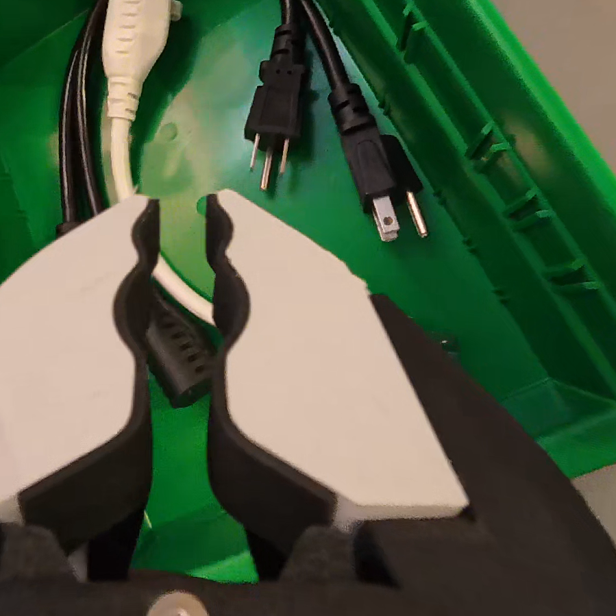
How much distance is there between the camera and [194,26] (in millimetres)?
261

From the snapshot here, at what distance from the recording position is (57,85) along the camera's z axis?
0.265 metres

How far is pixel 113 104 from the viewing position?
241 millimetres

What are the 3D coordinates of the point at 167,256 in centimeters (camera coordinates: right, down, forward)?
(-7.2, -2.6, 26.1)

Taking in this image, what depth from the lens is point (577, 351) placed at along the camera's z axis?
210 millimetres

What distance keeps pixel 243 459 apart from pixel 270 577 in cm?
15.1

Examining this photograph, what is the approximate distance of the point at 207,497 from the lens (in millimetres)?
262

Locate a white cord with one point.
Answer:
(134, 44)

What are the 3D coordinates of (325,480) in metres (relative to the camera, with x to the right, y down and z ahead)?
(0.000, 0.020, 0.070)

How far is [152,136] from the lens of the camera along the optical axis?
262 mm

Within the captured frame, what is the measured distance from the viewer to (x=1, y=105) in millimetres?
266

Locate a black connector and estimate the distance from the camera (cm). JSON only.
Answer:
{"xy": [179, 364], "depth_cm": 22.9}

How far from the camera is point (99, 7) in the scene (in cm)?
24.7

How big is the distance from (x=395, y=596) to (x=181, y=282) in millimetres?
206
